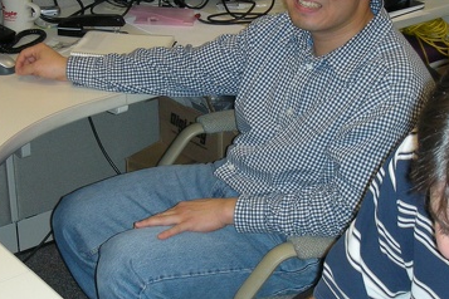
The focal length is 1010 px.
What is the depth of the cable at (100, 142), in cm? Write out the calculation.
Endpoints: (87, 118), (117, 174)
Physical size ~ 18.0 cm
Size in the image = sqrt((117 - 87)**2 + (174 - 118)**2) = 64 px
Depth = focal length * physical size / size in the image = 1010 * 18.0 / 64 = 284.1 cm
